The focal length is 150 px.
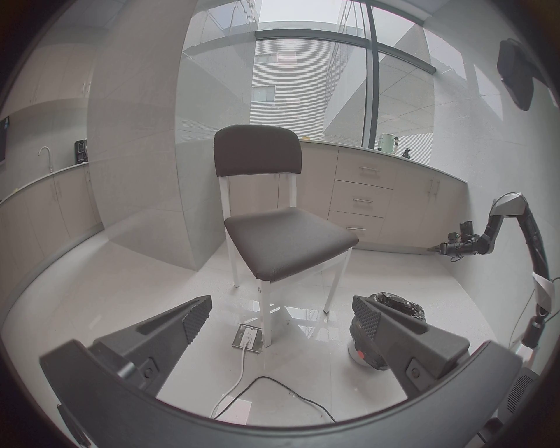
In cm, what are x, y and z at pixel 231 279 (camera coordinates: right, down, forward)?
(-28.2, 32.1, 83.8)

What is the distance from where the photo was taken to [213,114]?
2.448 feet

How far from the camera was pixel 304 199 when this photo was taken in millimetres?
1046

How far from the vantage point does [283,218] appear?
58.8cm

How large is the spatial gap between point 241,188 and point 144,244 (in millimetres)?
815

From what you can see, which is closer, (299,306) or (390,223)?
(299,306)

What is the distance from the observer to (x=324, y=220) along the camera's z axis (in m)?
0.586

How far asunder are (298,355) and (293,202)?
687 millimetres

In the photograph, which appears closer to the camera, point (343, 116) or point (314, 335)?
point (314, 335)

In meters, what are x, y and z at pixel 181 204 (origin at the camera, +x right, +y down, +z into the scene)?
(-0.483, -0.101, 0.662)

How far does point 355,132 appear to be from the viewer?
1.241 meters

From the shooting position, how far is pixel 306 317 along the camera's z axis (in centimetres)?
64.5

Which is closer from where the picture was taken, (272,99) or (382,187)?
(382,187)

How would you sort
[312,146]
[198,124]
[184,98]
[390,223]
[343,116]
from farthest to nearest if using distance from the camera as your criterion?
1. [343,116]
2. [390,223]
3. [312,146]
4. [198,124]
5. [184,98]

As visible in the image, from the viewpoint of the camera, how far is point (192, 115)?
58.4cm

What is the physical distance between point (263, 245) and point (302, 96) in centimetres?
152.7

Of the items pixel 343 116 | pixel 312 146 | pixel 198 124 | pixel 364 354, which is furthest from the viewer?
pixel 343 116

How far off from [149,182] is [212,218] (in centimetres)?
45.3

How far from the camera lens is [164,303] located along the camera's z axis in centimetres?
60.5

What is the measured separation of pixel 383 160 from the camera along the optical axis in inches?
33.09

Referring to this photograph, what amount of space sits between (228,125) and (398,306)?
4.663ft

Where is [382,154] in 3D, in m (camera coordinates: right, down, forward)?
(0.685, -0.469, 0.825)

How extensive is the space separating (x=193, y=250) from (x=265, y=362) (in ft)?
2.218
